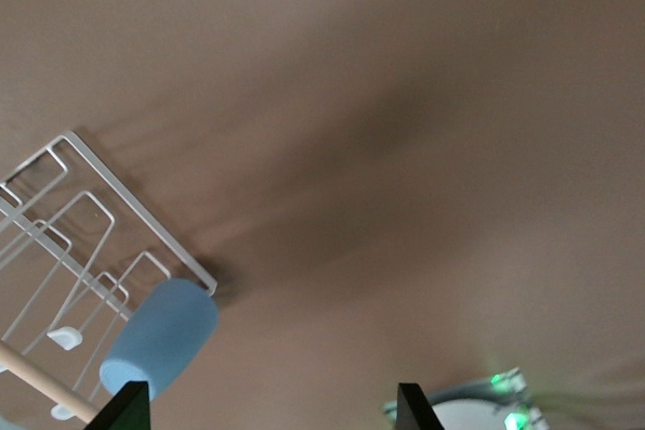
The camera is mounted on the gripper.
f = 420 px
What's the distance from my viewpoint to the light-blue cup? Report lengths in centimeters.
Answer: 38.6
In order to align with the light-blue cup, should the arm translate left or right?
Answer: left
